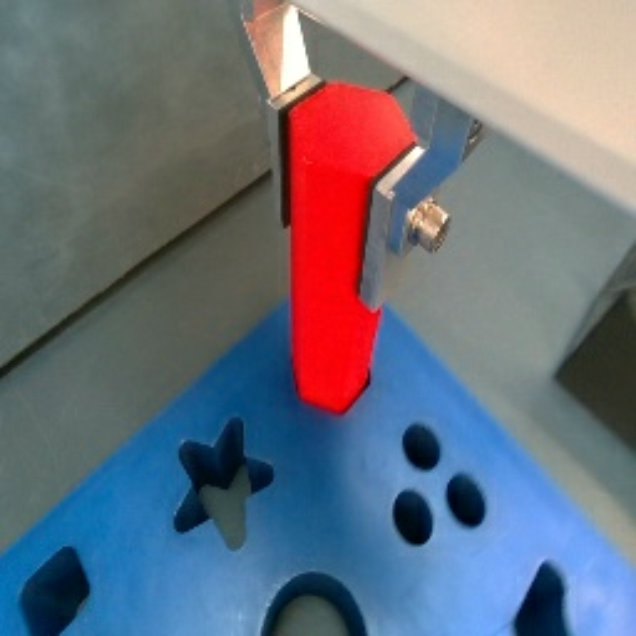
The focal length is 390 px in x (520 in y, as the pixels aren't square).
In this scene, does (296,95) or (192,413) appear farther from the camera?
(192,413)

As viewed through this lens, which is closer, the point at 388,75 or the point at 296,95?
the point at 296,95

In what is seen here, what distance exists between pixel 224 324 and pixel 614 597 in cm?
23.5

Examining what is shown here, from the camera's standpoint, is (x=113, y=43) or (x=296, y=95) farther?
(x=113, y=43)

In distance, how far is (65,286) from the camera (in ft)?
0.86

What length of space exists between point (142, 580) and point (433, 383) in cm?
15.2

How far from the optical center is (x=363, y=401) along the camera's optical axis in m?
0.20

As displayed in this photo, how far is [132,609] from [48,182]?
0.21 metres

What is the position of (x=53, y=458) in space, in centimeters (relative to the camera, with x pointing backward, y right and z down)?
(-22.8, -15.2, 6.1)

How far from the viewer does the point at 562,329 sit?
0.944ft

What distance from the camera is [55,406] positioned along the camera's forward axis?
24.2 centimetres

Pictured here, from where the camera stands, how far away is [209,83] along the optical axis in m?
0.31

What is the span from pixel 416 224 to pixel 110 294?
24.7cm

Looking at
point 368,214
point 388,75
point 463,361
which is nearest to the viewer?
point 368,214

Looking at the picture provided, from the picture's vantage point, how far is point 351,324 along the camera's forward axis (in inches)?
6.00

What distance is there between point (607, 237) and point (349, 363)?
0.30m

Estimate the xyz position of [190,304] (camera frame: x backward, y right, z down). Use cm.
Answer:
(-28.2, -8.7, -0.9)

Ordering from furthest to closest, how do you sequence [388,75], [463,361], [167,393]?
[388,75], [463,361], [167,393]

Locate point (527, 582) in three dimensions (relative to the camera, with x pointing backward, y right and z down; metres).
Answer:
(-0.162, 0.091, 0.082)

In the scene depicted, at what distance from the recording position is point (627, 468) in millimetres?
241

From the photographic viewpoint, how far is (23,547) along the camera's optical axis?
160 millimetres

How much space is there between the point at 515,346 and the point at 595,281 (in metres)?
0.10

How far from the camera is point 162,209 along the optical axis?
11.69 inches
